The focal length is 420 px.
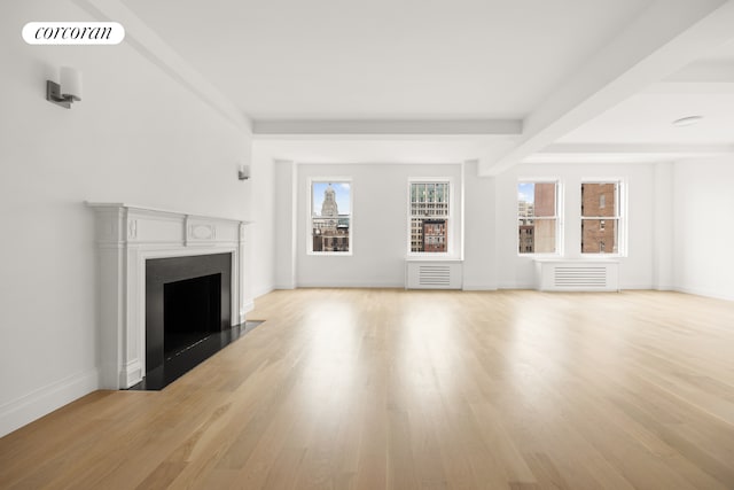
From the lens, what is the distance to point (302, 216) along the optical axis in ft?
30.0

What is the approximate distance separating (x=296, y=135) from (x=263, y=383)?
3866mm

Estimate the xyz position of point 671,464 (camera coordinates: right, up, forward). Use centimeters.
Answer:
(135, -97, 188)

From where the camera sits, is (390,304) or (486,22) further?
(390,304)

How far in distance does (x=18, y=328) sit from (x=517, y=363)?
3.34 metres

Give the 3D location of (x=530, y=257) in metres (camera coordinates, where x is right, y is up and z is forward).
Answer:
(3.49, -0.27, 9.08)

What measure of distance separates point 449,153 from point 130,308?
6.42m

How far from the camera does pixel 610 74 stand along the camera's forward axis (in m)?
3.48

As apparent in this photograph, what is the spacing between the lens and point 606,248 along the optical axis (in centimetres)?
927

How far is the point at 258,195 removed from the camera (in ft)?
25.1

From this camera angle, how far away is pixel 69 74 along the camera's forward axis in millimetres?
2406

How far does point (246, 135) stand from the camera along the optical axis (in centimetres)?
570

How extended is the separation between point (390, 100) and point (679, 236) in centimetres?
747

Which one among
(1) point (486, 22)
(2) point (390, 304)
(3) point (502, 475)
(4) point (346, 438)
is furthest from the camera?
(2) point (390, 304)

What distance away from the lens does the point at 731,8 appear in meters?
2.29

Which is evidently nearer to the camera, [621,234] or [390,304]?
[390,304]

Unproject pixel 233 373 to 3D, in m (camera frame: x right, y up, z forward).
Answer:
(-1.00, -0.96, 3.18)

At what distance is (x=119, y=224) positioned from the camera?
9.12ft

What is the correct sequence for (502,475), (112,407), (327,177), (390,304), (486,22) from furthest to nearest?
(327,177), (390,304), (486,22), (112,407), (502,475)

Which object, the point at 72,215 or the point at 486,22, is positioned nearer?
the point at 72,215

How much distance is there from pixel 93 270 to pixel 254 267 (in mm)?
4680

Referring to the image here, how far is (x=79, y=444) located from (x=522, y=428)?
7.26ft

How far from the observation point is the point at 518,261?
29.7ft
